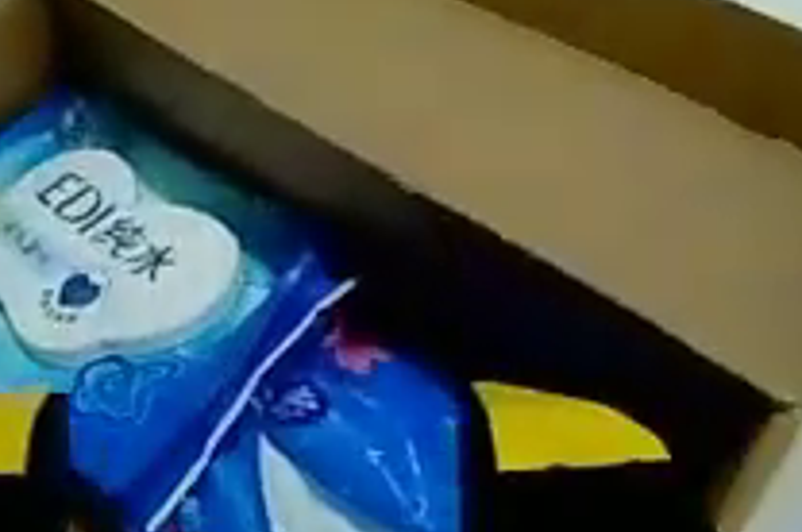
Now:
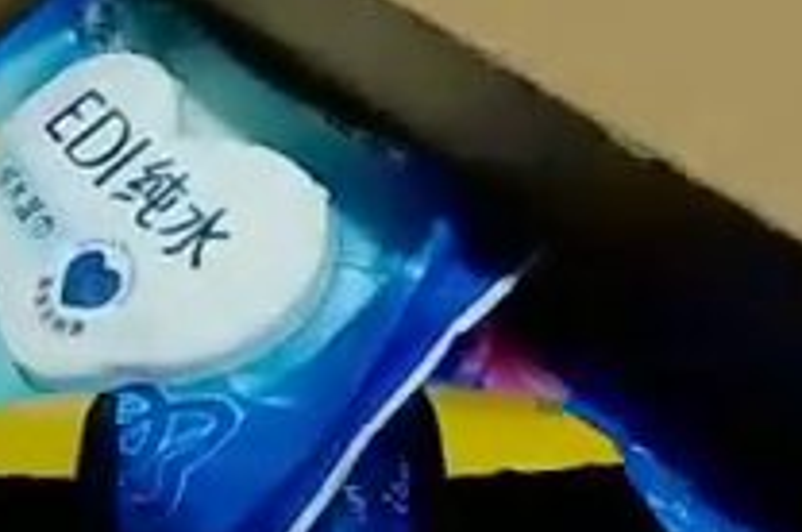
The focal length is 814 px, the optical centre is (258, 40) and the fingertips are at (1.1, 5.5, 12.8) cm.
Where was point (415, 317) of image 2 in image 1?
[291, 303]
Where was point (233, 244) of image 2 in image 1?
[176, 267]
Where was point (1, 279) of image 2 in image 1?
[13, 292]
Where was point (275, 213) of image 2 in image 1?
[203, 249]
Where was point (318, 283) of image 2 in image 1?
[231, 291]
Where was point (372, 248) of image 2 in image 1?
[267, 272]
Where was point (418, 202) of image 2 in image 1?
[292, 238]
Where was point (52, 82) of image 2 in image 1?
[39, 166]
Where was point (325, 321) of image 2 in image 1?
[237, 313]
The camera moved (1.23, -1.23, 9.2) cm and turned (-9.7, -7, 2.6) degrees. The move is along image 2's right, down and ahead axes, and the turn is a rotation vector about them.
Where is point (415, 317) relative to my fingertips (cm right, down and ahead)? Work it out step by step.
Same point in image 1: (291, 303)
Lens distortion: noticeable, but triangulation still works here
With the camera's turn undone = (291, 303) rotated by (9.7, 7, -2.6) degrees = (397, 156)
Parallax in y = 156 - 317 = -161 px
Pixels from centre = 156 - 40 = 116 px
Depth = (focal length * move down - pixels from centre * move ahead) / parallax = (814 * (-1.23) - 116 * 9.2) / (-161) = (-1001.22 - 1067.2) / (-161) = -2068.42 / (-161) = 12.8 cm
Right of the camera ~ 2.6 cm
Down from the camera ~ 4.6 cm
From the fingertips = (right, down, depth) - fingertips = (2.6, 4.6, 12.8) - (1.1, 5.5, 12.8) = (1.5, -0.9, 0.0) cm
Between the fingers? yes
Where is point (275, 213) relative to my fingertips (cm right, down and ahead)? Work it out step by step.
Same point in image 1: (203, 249)
Lens distortion: small
With the camera's turn undone = (203, 249) rotated by (9.7, 7, -2.6) degrees = (309, 107)
Parallax in y = 107 - 213 = -106 px
Pixels from centre = 107 - 40 = 67 px
Depth = (focal length * move down - pixels from centre * move ahead) / parallax = (814 * (-1.23) - 67 * 9.2) / (-106) = (-1001.22 - 616.4) / (-106) = -1617.62 / (-106) = 15.3 cm
Right of the camera = (x - centre x) * depth / focal length = (275 - 258) * 15.3 / 814 = 0.3 cm
Down from the camera = (y - centre y) * depth / focal length = (213 - 40) * 15.3 / 814 = 3.3 cm
From the fingertips = (right, down, depth) - fingertips = (0.3, 3.3, 15.3) - (1.1, 5.5, 12.8) = (-0.8, -2.2, 2.5) cm
Between the fingers? no
